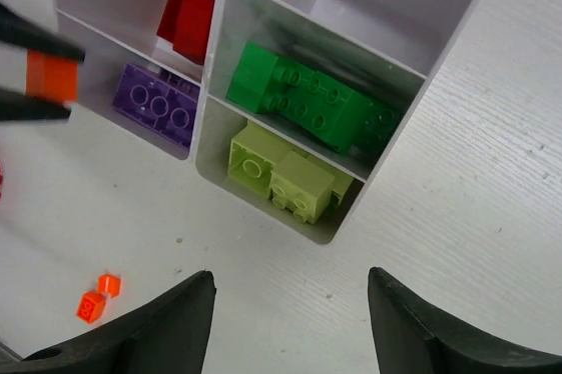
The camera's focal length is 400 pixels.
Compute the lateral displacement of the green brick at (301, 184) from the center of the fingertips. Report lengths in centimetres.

0.4 right

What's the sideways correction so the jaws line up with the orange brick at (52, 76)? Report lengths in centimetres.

11.4 left

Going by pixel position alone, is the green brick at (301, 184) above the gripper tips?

yes

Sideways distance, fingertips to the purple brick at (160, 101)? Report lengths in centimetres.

8.7 left

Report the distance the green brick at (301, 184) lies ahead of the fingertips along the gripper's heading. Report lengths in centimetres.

8.0

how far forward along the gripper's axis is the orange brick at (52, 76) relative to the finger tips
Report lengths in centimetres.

9.4

